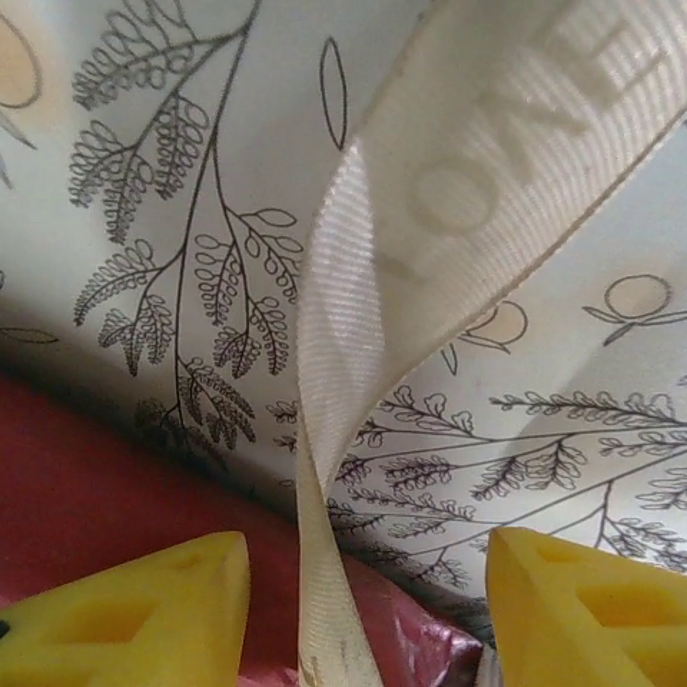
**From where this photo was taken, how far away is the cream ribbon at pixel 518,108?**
About 51 mm.

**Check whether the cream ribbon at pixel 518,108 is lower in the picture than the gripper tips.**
No.

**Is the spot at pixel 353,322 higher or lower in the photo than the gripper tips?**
Higher.

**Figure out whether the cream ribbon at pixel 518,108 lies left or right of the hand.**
Right.

